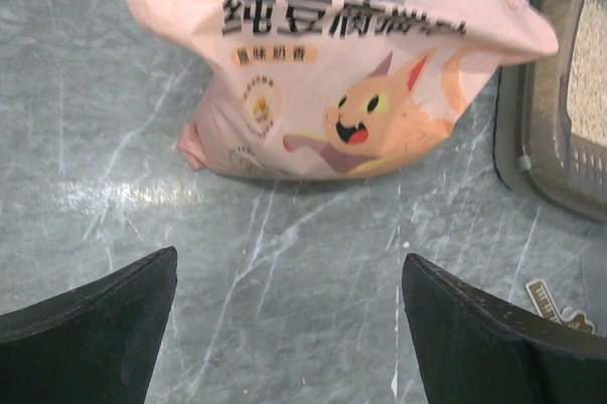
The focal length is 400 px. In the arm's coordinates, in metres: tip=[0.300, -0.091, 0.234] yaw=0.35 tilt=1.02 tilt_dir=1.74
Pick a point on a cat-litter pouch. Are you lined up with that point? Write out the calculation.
Cat-litter pouch: at (349, 70)
Spot straight below the gripper: (231, 256)
Gap right in the image ≈ 0.056 m
Gap up in the image ≈ 0.118 m
Image right, in the arm's axes = (cos(yaw), sin(yaw)) = (cos(0.35), sin(0.35)) = (0.939, 0.343)
Image up, in the arm's axes = (-sin(yaw), cos(yaw)) = (-0.343, 0.939)
Move = gap right * image right + gap up * image up = 0.056 * (0.939, 0.343) + 0.118 * (-0.343, 0.939) = (0.012, 0.130) m
New position = tip + move = (0.300, -0.091) + (0.012, 0.130) = (0.312, 0.039) m
Length of the move = sqrt(0.012^2 + 0.130^2) = 0.131 m
Lined up (within 0.02 m)? 0.131 >= 0.02, so no
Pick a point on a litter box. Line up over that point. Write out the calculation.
Litter box: at (562, 119)
Spot straight below the gripper: (231, 256)
Gap right in the image ≈ 0.284 m
Gap up in the image ≈ 0.128 m
Image right, in the arm's axes = (cos(yaw), sin(yaw)) = (cos(0.35), sin(0.35)) = (0.939, 0.343)
Image up, in the arm's axes = (-sin(yaw), cos(yaw)) = (-0.343, 0.939)
Move = gap right * image right + gap up * image up = 0.284 * (0.939, 0.343) + 0.128 * (-0.343, 0.939) = (0.223, 0.218) m
New position = tip + move = (0.300, -0.091) + (0.223, 0.218) = (0.523, 0.127) m
Length of the move = sqrt(0.223^2 + 0.218^2) = 0.312 m
Lined up before the move (within 0.02 m)? 0.312 >= 0.02, so no
